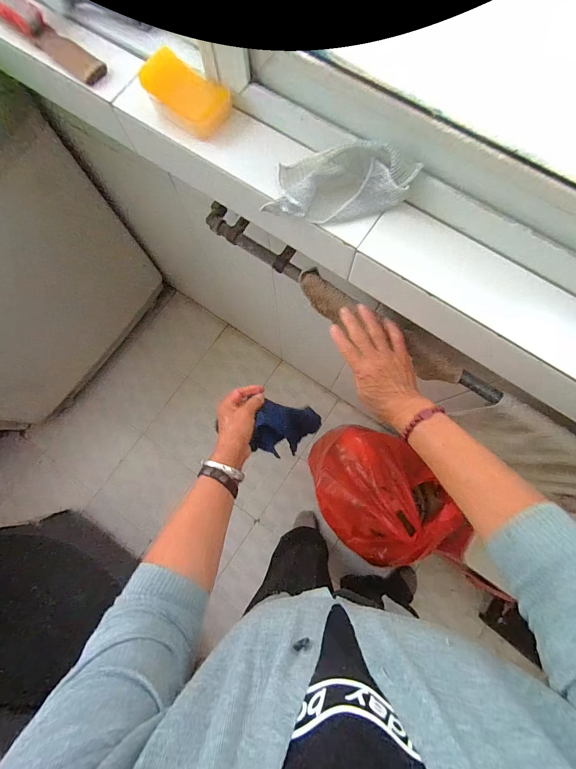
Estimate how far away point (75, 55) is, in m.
0.420
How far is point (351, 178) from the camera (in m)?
0.342
